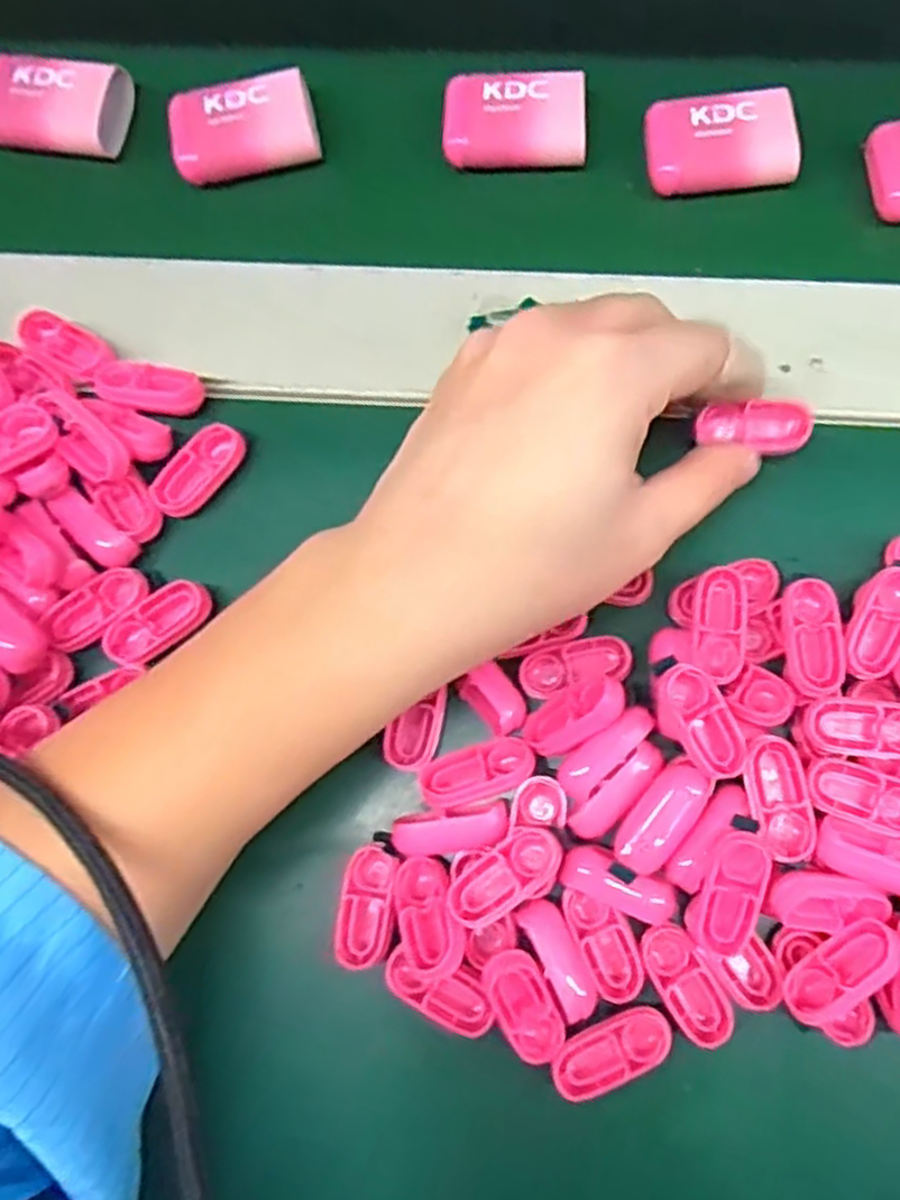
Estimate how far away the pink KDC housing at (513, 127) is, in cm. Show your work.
Endpoints: (442, 121), (586, 121)
Physical size: about 5.2 cm
Size in the image = 586 - 442 = 144 px
Focal length: about 820 px
Depth = focal length * physical size / size in the image = 820 * 5.2 / 144 = 29.6 cm
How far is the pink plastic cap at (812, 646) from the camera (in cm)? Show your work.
Endpoints: (805, 577), (819, 698)
Physical size: about 3.6 cm
Size in the image = sqrt((819 - 805)^2 + (698 - 577)^2) = 122 px
Depth = focal length * physical size / size in the image = 820 * 3.6 / 122 = 24.2 cm
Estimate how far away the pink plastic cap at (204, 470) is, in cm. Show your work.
Endpoints: (237, 430), (161, 511)
Physical size: about 3.6 cm
Size in the image = sqrt((237 - 161)^2 + (511 - 430)^2) = 111 px
Depth = focal length * physical size / size in the image = 820 * 3.6 / 111 = 26.6 cm
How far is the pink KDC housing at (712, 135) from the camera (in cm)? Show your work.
Endpoints: (644, 152), (799, 134)
Physical size: about 5.5 cm
Size in the image = sqrt((799 - 644)^2 + (152 - 134)^2) = 156 px
Depth = focal length * physical size / size in the image = 820 * 5.5 / 156 = 28.9 cm
